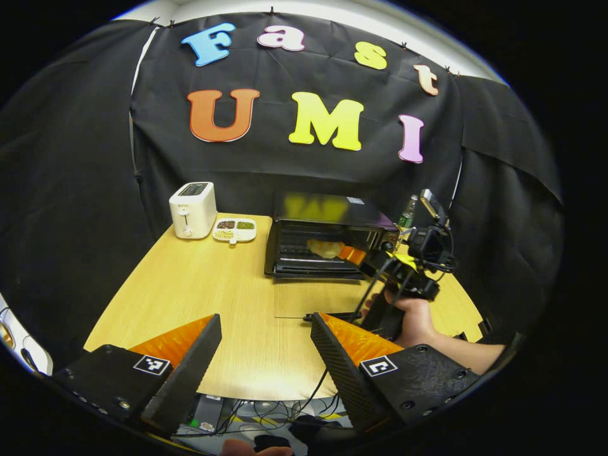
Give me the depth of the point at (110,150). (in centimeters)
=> 42.6 centimeters, roughly.
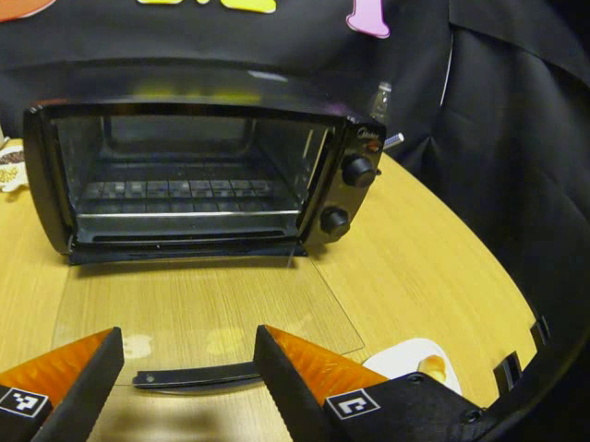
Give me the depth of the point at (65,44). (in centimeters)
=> 36.2 centimeters, roughly.
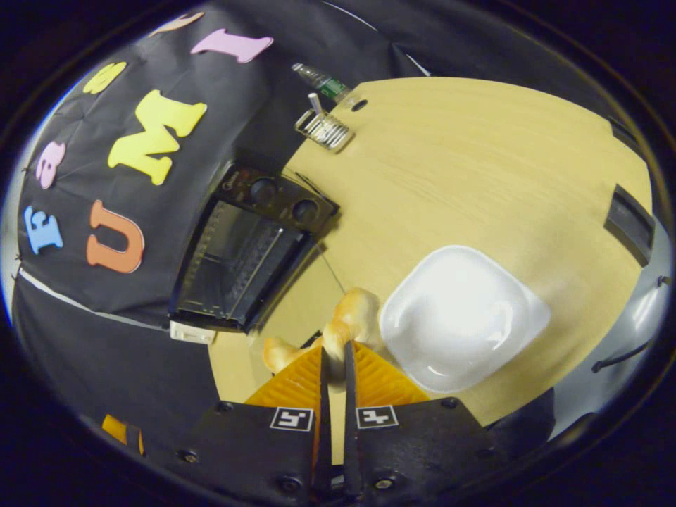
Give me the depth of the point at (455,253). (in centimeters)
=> 20.7 centimeters, roughly.
